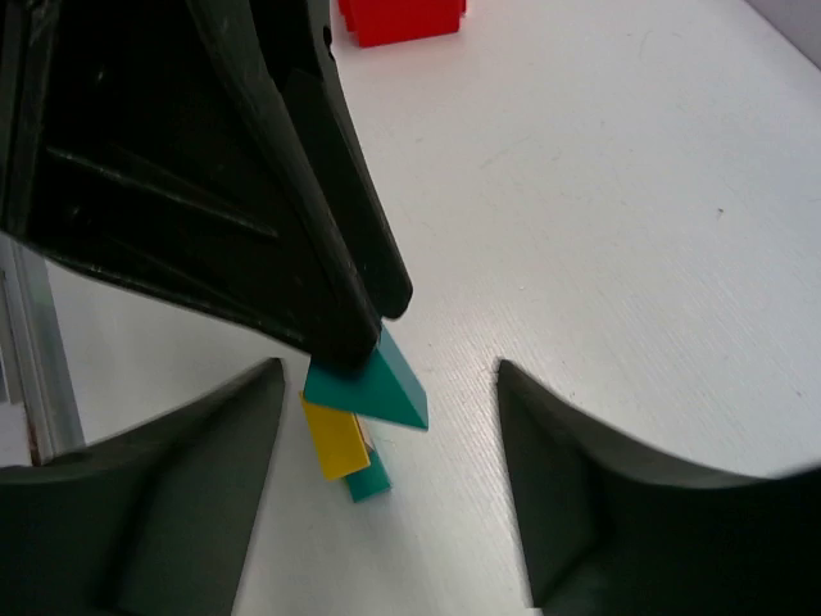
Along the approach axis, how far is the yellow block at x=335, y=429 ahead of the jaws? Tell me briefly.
Around 0.04 m to go.
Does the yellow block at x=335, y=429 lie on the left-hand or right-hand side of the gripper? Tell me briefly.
The yellow block at x=335, y=429? left.
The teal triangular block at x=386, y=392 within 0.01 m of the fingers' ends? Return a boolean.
False
